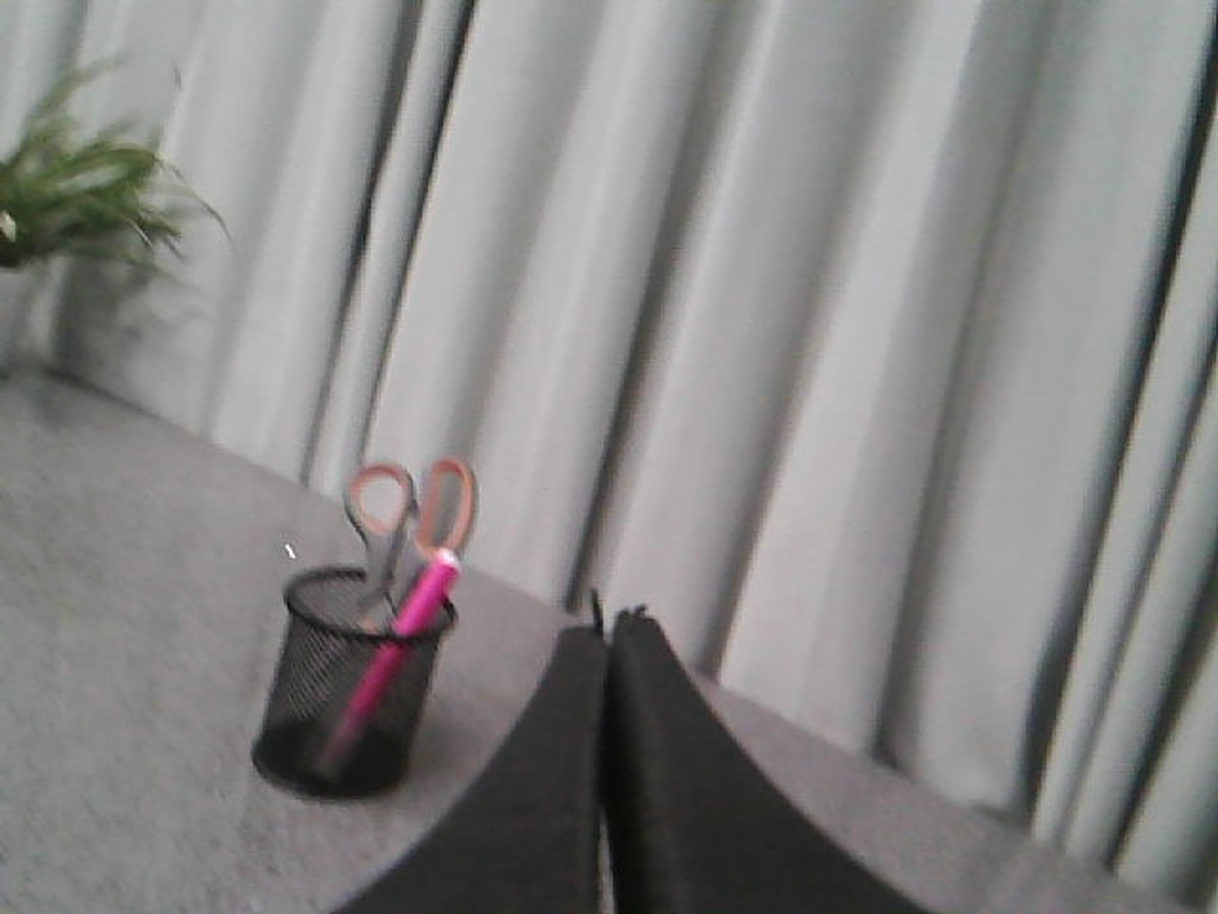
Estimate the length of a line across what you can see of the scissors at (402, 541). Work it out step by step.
Physical span ≈ 5.9 cm
Edge pixels: (366, 546), (469, 533)
Span in the image = √((469 − 366)² + (546 − 533)²) = 104 px
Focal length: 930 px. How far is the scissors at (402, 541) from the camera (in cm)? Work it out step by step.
Depth = focal length × physical span ÷ span in the image = 930 × 5.9 ÷ 104 = 52.8 cm
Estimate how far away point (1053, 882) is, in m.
0.58
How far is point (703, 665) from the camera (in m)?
0.77
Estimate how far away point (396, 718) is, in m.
0.49
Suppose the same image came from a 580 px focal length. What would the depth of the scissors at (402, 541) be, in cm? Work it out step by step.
Depth = focal length × physical span ÷ span in the image = 580 × 5.9 ÷ 104 = 32.9 cm
